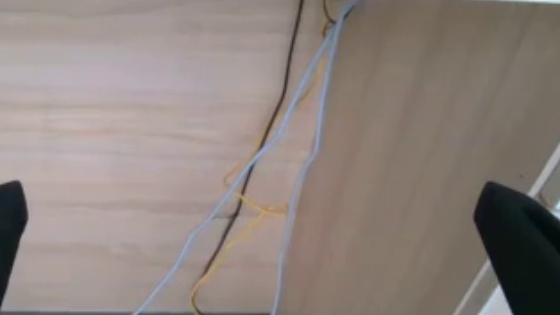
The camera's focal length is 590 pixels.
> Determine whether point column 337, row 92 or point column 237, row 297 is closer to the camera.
point column 337, row 92
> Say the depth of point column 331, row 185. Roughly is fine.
83 cm
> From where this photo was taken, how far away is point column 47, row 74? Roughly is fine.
83 cm
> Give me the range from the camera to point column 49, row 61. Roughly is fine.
82 cm
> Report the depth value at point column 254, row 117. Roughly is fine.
90 cm
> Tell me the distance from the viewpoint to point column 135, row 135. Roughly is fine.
91 cm
